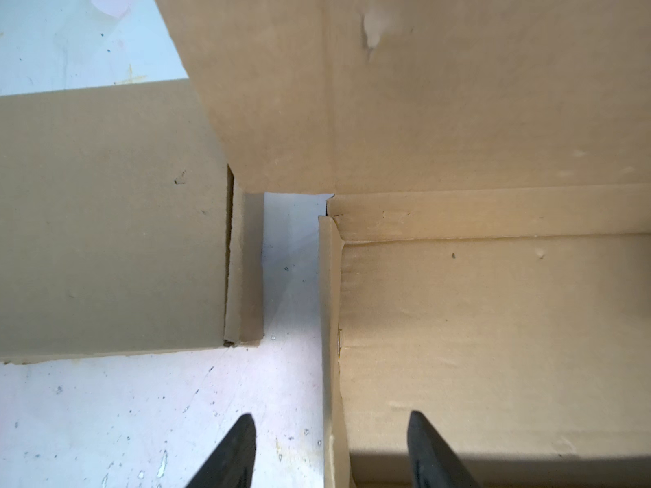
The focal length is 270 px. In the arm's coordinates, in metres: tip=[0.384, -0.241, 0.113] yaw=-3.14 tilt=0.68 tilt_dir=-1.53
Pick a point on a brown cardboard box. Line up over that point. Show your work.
Brown cardboard box: at (498, 338)
Going straight down, the gripper lands at: (330, 376)
Error right in the image: about 0.118 m
Error up in the image: about 0.024 m
Image right, in the arm's axes = (cos(yaw), sin(yaw)) = (cos(-3.14), sin(-3.14)) = (-1.000, -0.002)
Image up, in the arm's axes = (-sin(yaw), cos(yaw)) = (0.002, -1.000)
Move = error right * image right + error up * image up = 0.118 * (-1.000, -0.002) + 0.024 * (0.002, -1.000) = (-0.118, -0.024) m
Goal = tip + move = (0.384, -0.241) + (-0.118, -0.024) = (0.266, -0.265) m
Length of the move = sqrt((-0.118)^2 + (-0.024)^2) = 0.120 m
Lined up before the move (within 0.02 m)? 0.120 >= 0.02, so no
